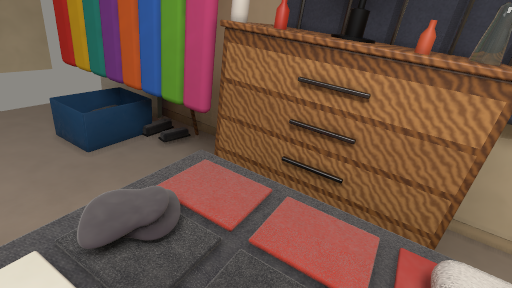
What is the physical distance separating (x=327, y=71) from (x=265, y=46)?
36.2 cm

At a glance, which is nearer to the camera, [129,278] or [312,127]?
[129,278]

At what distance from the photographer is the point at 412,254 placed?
98.9 cm

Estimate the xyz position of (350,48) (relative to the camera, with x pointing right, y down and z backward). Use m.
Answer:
(0.424, -0.429, -1.233)

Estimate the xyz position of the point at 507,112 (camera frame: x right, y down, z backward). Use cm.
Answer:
(95.4, -12.0, -104.3)

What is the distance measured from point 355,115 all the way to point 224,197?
2.418 ft

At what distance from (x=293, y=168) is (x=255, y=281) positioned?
873 millimetres

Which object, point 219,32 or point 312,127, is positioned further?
point 219,32

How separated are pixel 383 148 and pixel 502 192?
3.687 ft

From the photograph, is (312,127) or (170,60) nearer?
(312,127)

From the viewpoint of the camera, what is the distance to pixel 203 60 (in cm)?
168.9

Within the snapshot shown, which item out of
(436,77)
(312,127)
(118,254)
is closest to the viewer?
(118,254)

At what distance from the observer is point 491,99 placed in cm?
105.5

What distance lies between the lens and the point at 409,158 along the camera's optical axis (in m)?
1.27

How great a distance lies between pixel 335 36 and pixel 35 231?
1524mm

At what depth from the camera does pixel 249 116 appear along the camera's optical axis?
165.0cm

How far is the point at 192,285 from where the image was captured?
0.78m

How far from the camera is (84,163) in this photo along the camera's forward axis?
2.11 m

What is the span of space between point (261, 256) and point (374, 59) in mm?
953

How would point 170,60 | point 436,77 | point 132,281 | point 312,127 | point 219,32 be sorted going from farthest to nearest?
point 219,32
point 170,60
point 312,127
point 436,77
point 132,281

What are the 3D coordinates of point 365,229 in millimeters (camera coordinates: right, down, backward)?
(441, 345, -1107)

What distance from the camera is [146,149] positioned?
95.70 inches

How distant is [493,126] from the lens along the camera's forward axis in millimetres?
1077
